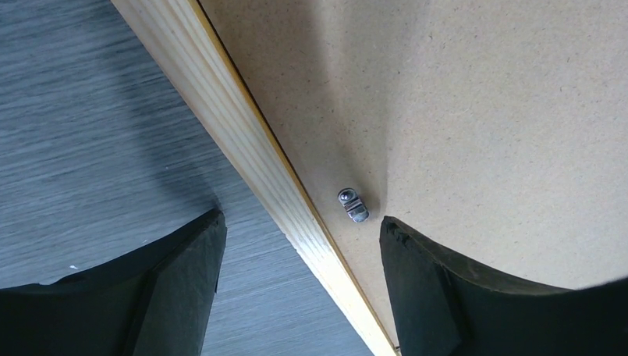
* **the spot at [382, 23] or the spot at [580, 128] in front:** the spot at [382, 23]
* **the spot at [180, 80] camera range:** 87 mm
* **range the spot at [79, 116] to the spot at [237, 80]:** 54 mm
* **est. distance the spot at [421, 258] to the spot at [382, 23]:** 70 mm
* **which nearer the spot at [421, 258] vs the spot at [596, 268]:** the spot at [421, 258]
